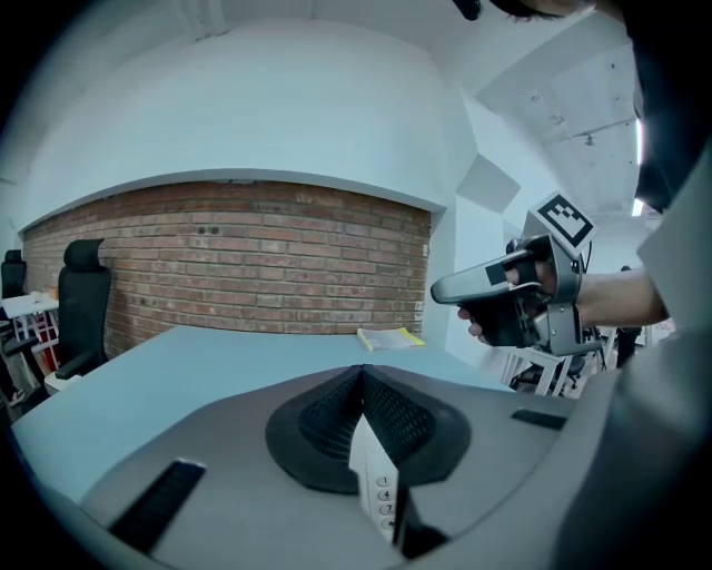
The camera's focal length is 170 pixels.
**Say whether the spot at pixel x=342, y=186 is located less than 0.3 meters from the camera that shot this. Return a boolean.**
False

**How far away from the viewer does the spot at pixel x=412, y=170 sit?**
Approx. 0.683 meters.

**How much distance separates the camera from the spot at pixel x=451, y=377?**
Approx. 0.455 meters.

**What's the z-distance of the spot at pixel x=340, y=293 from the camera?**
Approx. 0.775 meters.

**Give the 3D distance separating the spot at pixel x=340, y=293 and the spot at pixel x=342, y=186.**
Approx. 0.477 meters.

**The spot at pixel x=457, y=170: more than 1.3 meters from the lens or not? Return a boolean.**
False

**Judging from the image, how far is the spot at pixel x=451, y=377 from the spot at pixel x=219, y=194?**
Approx. 1.174 meters.

